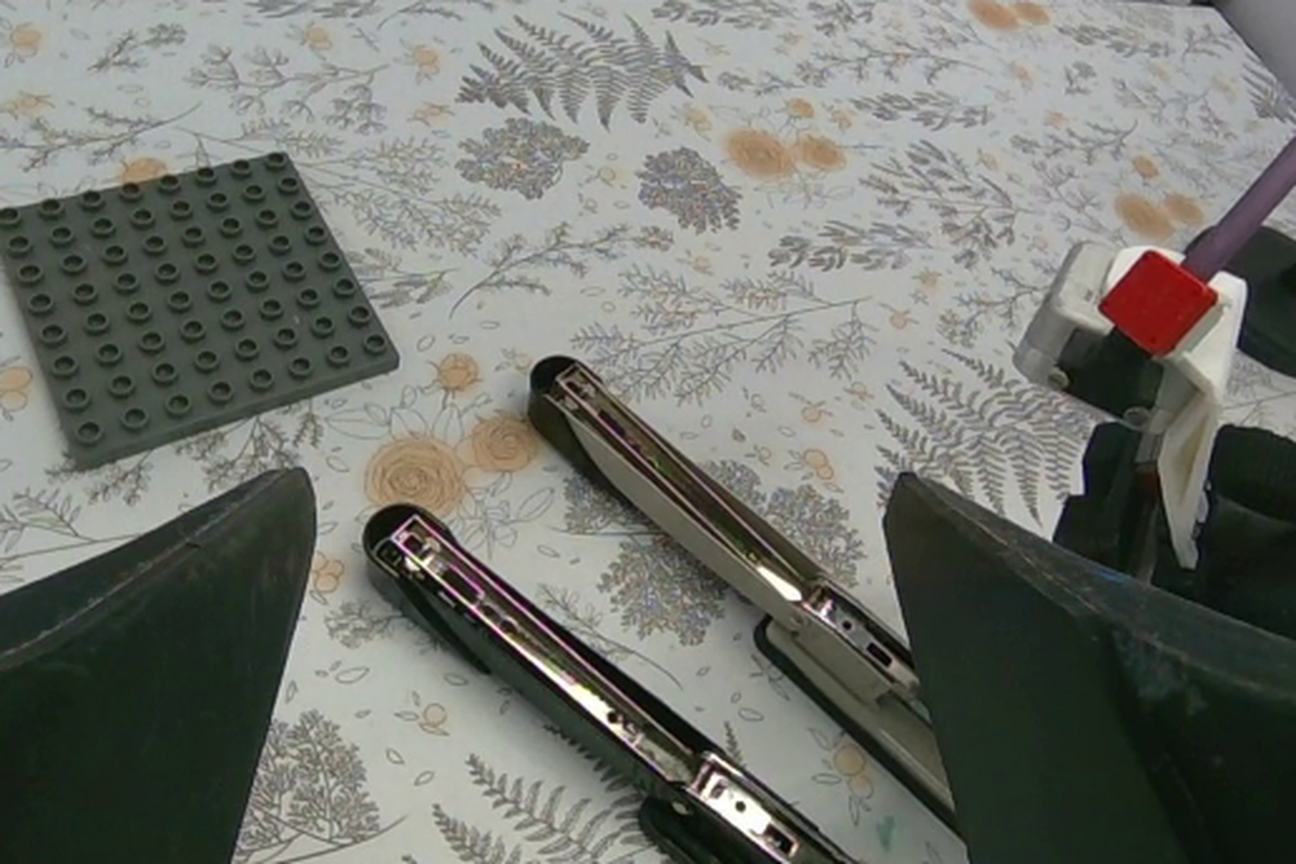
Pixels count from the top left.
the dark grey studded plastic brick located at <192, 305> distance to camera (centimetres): 39.8
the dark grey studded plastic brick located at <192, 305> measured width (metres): 0.124
